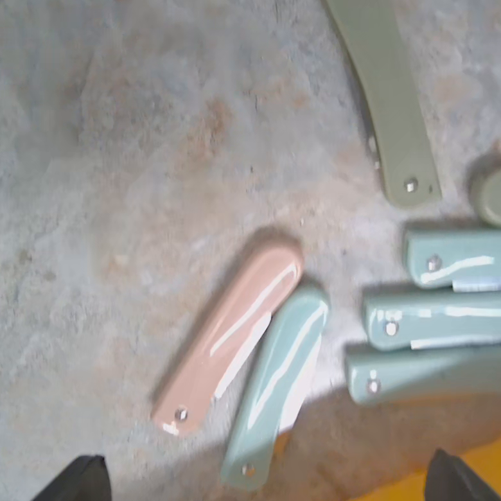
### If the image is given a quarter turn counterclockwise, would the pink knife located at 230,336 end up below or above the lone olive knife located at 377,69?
below

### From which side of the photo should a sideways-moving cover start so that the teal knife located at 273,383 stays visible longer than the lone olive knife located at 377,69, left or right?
right

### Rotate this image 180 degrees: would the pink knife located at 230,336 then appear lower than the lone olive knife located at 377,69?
no

